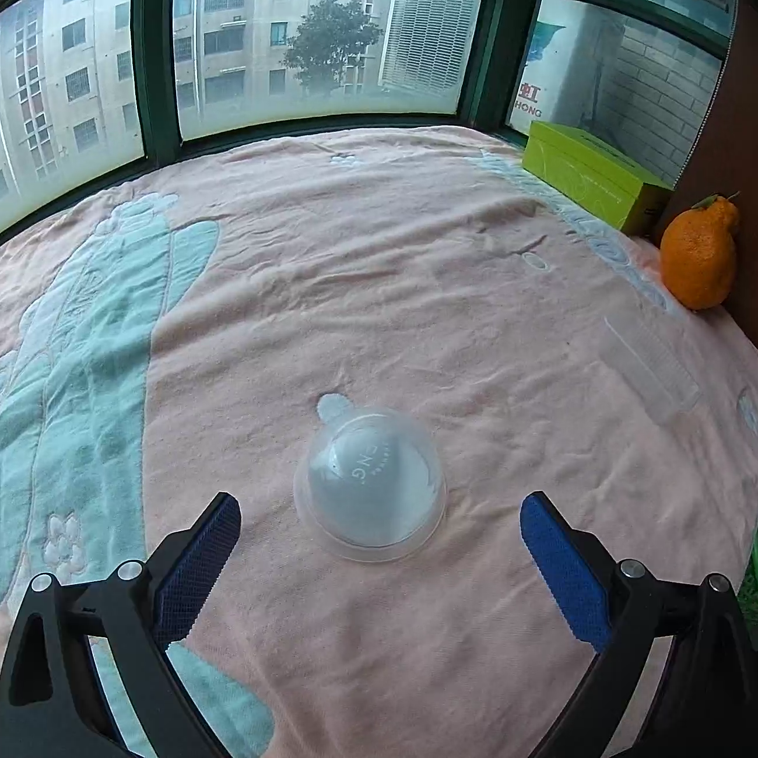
[request] If the green box located at (574,161) were pushed to the left in the image, would it end up nearer the photo's centre?
A. no B. yes
[reply] B
[request] Moving sideways, through which edge could the green box located at (574,161) leave the frame after the shorter trip: right or left?
A. left B. right
[reply] B
